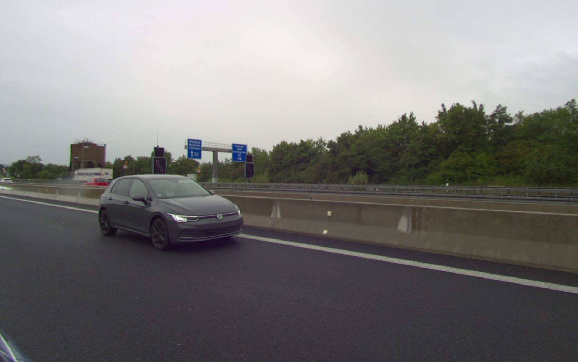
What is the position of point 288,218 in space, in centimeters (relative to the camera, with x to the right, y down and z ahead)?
(-2, 90, 887)

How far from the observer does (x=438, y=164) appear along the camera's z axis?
5089cm

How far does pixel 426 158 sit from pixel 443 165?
13.5 feet

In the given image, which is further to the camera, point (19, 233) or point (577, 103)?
point (577, 103)

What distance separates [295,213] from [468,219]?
154 inches

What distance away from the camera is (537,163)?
3991 cm

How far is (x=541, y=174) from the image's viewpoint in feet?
131

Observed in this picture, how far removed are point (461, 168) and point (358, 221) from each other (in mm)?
45894

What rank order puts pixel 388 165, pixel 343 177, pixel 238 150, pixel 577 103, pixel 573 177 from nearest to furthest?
1. pixel 573 177
2. pixel 577 103
3. pixel 388 165
4. pixel 343 177
5. pixel 238 150

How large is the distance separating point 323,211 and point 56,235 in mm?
6698

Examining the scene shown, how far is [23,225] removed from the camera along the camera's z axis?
35.5 ft

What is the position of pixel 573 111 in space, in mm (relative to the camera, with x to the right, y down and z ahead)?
(33499, -7984, 41644)

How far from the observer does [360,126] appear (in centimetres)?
6840

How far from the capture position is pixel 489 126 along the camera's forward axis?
46.3 metres

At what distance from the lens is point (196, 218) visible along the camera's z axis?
7713 mm

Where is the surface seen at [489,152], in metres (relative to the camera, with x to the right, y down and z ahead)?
(26.78, -3.72, 47.25)

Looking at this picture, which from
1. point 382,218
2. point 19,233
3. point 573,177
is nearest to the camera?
point 382,218

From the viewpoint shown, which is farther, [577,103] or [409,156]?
[409,156]

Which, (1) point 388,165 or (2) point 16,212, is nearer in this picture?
(2) point 16,212

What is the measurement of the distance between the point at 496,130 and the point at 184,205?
49.8m

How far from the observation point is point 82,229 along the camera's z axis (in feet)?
32.0

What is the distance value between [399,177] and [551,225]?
52696 millimetres

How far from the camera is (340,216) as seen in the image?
789 cm
